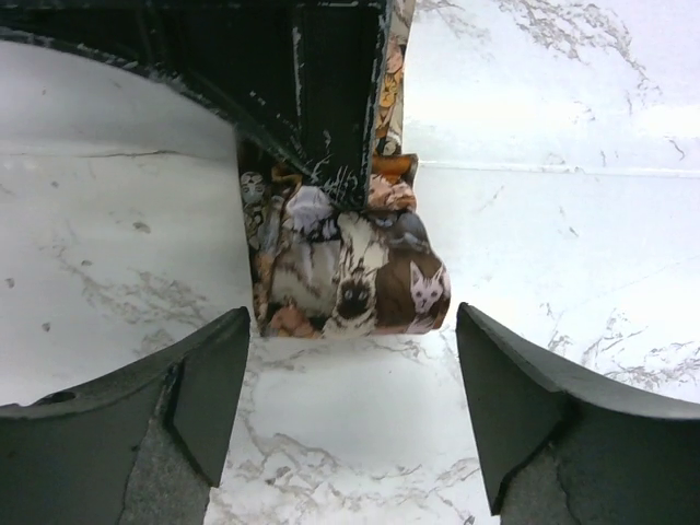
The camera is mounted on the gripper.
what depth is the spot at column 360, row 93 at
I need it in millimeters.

131 mm.

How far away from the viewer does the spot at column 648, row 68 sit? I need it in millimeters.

189 mm.

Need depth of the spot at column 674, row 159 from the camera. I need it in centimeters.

19.6 cm.

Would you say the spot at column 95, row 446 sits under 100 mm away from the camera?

Yes.

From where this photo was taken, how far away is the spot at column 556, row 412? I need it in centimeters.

7.6 cm.

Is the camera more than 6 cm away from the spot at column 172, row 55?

Yes.

